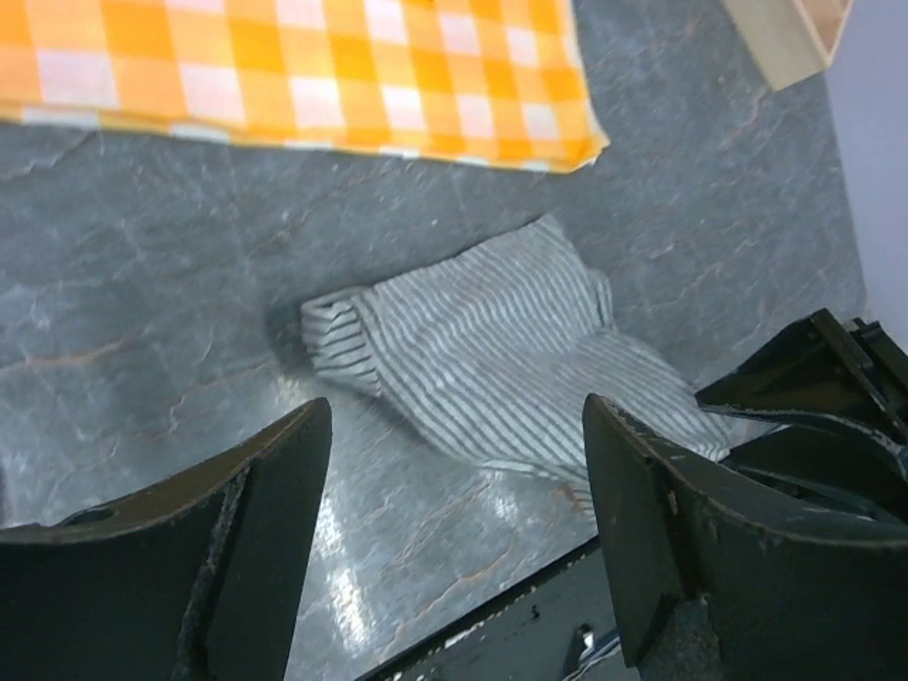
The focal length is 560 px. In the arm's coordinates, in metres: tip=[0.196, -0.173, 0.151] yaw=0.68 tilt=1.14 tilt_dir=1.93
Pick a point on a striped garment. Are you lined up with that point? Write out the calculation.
Striped garment: pixel (487, 344)
Spot straight below the gripper: (294, 421)
Offset right in the picture ≈ 0.102 m
Offset up in the picture ≈ 0.044 m
Picture right, in the arm's axes = (cos(yaw), sin(yaw)) = (cos(0.68), sin(0.68)) = (0.778, 0.629)
Picture up, in the arm's axes = (-sin(yaw), cos(yaw)) = (-0.629, 0.778)
Move = offset right × picture right + offset up × picture up = 0.102 × (0.778, 0.629) + 0.044 × (-0.629, 0.778) = (0.052, 0.098) m
New position = tip + move = (0.196, -0.173) + (0.052, 0.098) = (0.248, -0.075) m
Length of the move = √(0.052² + 0.098²) = 0.111 m
Lined up (within 0.02 m)? 0.111 ≥ 0.02, so no
